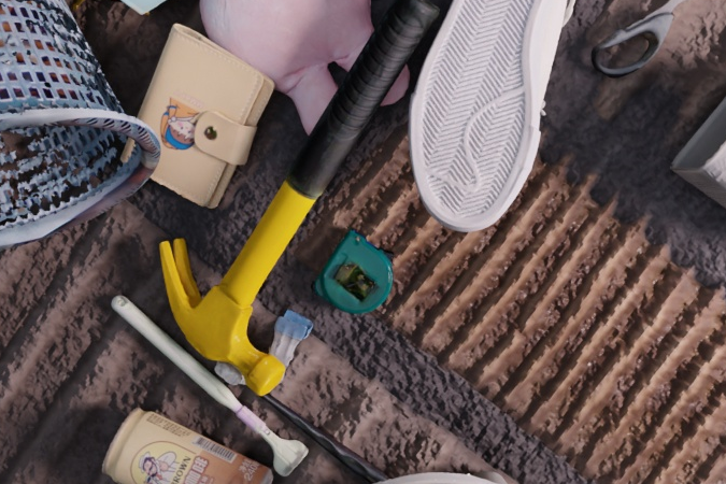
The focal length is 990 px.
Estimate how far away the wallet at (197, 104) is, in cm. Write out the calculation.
Edges: (224, 48), (169, 189)
True span parallel to the image plane ≈ 11.0 cm
Span in the image = √((224 - 169)² + (189 - 48)²) = 151 px
Distance = focal length × true span / span in the image = 990 × 11.0 / 151 = 72.1 cm
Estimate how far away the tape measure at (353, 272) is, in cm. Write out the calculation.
Edges: (378, 247), (337, 308)
True span parallel to the image plane ≈ 5.4 cm
Span in the image = √((378 - 337)² + (308 - 247)²) = 73 px
Distance = focal length × true span / span in the image = 990 × 5.4 / 73 = 73.2 cm
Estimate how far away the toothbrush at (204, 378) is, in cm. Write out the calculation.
Edges: (123, 295), (296, 468)
True span parallel to the image plane ≈ 18.6 cm
Span in the image = √((296 - 123)² + (468 - 295)²) = 245 px
Distance = focal length × true span / span in the image = 990 × 18.6 / 245 = 75.2 cm
